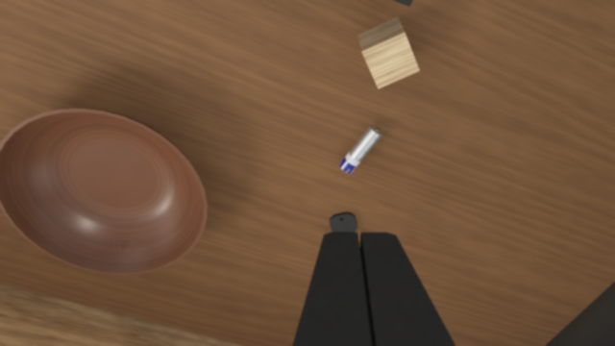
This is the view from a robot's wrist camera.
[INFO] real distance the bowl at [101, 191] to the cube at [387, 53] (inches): 12
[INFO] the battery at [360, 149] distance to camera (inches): 19
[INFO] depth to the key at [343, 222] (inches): 21
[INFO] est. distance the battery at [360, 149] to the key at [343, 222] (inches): 4
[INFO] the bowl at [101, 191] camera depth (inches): 20
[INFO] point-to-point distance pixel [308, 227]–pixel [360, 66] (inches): 7
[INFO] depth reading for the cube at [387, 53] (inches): 16
